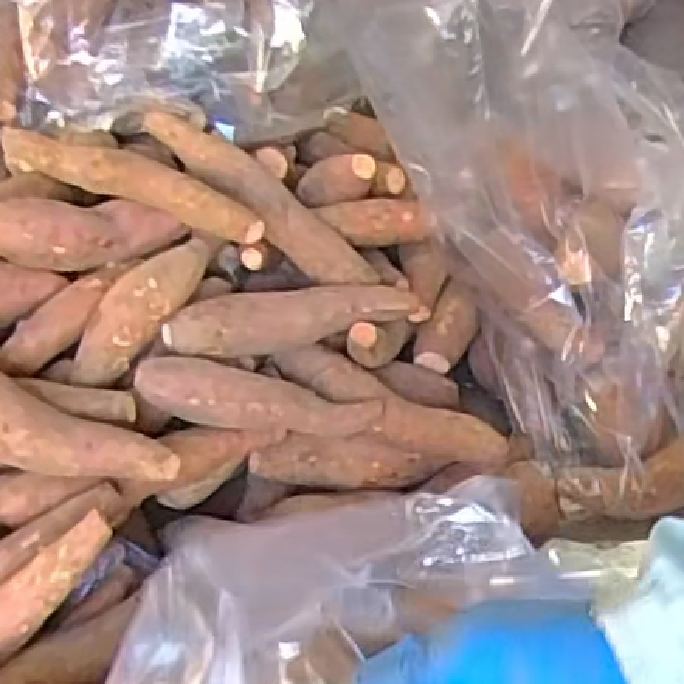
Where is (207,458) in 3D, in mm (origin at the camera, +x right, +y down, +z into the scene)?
(-72, 65, 533)

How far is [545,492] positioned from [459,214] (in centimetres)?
16.9

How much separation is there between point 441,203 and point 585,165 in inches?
5.08

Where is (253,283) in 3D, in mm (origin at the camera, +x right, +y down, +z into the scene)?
(-54, -36, 635)

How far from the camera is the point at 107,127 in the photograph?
0.66 meters

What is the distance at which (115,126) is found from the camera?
65.9cm

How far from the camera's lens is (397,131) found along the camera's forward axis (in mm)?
493

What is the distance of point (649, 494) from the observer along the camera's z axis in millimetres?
542

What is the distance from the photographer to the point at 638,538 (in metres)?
0.55

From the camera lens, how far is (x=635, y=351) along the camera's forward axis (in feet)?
1.82

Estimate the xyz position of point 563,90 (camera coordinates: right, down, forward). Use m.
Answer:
(0.132, -0.146, 0.561)

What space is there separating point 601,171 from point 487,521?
0.35 metres

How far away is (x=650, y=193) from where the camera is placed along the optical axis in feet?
1.85

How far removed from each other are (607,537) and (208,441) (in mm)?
241

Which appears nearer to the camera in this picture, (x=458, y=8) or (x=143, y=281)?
(x=458, y=8)

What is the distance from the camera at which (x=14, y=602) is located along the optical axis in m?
0.44

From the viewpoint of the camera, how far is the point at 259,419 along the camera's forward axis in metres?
0.54

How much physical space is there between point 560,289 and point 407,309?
3.82 inches

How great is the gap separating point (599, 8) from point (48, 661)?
1.526 ft
